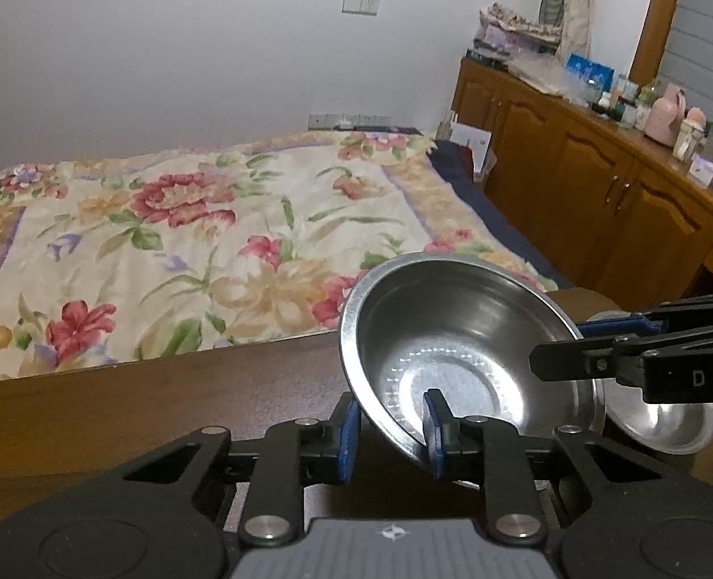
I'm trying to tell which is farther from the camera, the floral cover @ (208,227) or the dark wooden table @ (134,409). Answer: The floral cover is more distant.
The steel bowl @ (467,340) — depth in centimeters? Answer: It's about 23 cm away.
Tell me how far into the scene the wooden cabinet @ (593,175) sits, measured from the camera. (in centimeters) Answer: Roughly 126 cm from the viewpoint.
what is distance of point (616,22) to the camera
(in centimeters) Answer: Estimated at 135 cm.
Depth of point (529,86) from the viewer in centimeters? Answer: 150 cm from the camera.
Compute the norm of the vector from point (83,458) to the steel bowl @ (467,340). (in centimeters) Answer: Looks like 23 cm.
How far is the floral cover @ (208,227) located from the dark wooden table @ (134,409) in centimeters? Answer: About 66 cm apart.
